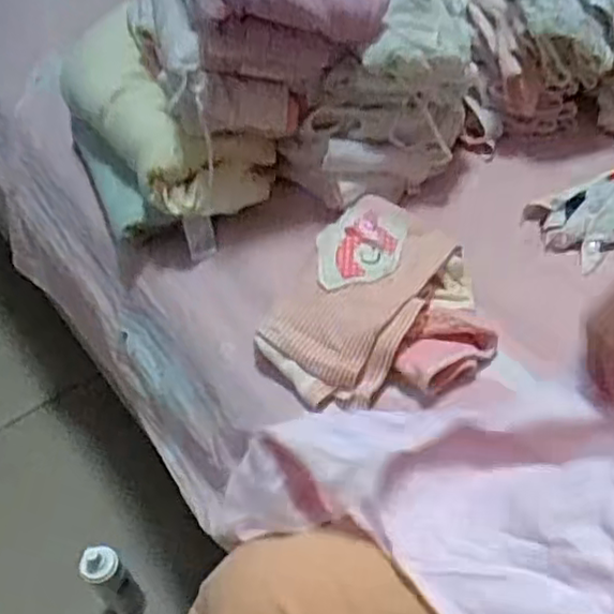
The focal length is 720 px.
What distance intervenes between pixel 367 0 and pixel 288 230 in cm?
20.1

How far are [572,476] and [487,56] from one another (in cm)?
45.1

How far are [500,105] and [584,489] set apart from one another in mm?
463

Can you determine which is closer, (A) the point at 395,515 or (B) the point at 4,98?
(A) the point at 395,515

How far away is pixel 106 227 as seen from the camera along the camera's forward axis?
0.752 m

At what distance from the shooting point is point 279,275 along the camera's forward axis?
623mm

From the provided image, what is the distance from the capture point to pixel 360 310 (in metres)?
0.574

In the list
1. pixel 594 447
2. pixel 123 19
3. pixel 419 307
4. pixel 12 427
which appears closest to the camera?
pixel 594 447

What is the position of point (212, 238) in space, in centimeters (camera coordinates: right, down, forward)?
(-8.8, -6.2, 68.9)

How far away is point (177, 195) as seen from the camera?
2.165 feet

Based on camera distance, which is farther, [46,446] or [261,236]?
[46,446]

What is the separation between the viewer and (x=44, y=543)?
1208 millimetres

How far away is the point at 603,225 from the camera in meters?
0.629

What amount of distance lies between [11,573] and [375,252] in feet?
3.101

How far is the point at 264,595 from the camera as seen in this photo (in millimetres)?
399

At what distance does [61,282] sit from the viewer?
867 millimetres

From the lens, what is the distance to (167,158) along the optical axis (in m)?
0.647

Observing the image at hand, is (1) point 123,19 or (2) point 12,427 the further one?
(2) point 12,427

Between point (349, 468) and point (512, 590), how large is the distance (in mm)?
114

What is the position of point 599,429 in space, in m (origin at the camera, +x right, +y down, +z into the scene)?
(0.166, 0.070, 0.404)

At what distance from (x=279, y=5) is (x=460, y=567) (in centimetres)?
42.8

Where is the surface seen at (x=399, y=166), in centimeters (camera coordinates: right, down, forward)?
(8.4, -12.5, 68.3)

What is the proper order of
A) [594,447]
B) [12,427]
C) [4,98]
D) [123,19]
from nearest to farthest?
[594,447], [123,19], [4,98], [12,427]
